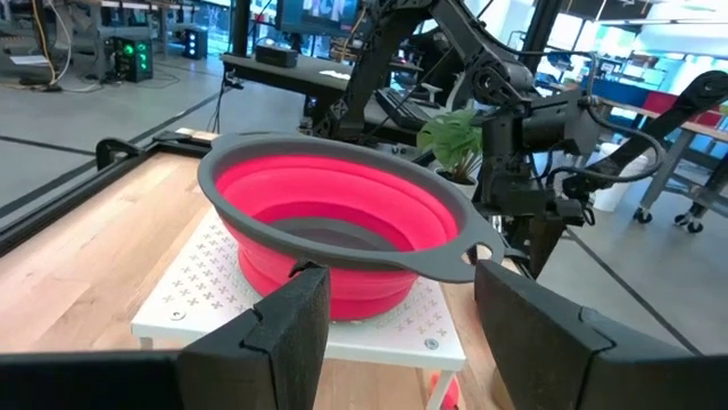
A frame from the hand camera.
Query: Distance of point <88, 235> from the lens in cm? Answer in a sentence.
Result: I'd estimate 49.7 cm.
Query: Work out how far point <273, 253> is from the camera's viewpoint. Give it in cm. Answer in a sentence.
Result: The depth is 20.1 cm.
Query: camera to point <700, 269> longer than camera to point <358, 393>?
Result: Yes.
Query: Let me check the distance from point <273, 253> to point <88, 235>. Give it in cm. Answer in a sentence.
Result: I'd say 44.3 cm.
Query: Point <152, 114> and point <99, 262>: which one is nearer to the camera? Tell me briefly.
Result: Point <99, 262>, I think.
